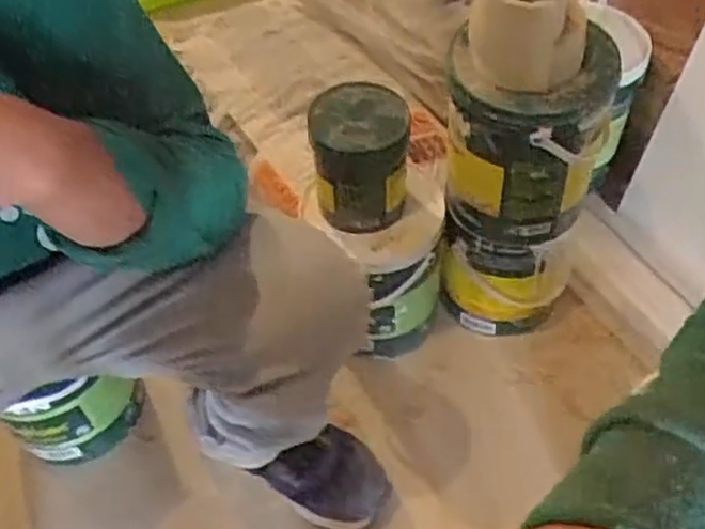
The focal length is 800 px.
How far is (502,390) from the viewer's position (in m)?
1.05

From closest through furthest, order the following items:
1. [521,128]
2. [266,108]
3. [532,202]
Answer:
[521,128], [532,202], [266,108]

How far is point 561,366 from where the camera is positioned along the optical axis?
3.505 feet

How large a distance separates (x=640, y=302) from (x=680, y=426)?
2.896 ft

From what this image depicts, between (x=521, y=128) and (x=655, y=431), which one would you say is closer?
(x=655, y=431)

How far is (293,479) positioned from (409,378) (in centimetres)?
21.6

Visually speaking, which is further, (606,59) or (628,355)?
(628,355)

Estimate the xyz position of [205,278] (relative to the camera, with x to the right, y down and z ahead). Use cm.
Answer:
(-11.1, 1.0, 61.2)

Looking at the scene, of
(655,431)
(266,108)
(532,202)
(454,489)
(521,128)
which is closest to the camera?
(655,431)

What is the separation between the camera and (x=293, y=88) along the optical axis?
4.079ft

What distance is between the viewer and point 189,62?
133.3 cm

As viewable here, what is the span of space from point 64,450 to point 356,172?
49.1 cm

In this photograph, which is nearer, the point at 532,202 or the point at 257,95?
the point at 532,202

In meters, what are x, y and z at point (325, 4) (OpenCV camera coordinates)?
(-0.046, -0.444, 1.377)

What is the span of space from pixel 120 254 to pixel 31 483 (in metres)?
0.58

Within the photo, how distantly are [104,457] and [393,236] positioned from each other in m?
0.46

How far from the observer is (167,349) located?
25.79 inches

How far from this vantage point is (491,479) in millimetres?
1018

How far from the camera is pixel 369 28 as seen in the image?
1.33 m

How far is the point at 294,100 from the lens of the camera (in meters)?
1.26

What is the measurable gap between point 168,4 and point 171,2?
12 millimetres

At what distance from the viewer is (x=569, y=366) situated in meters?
1.07

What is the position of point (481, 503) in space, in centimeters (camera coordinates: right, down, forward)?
(16.2, 30.1, 100.2)
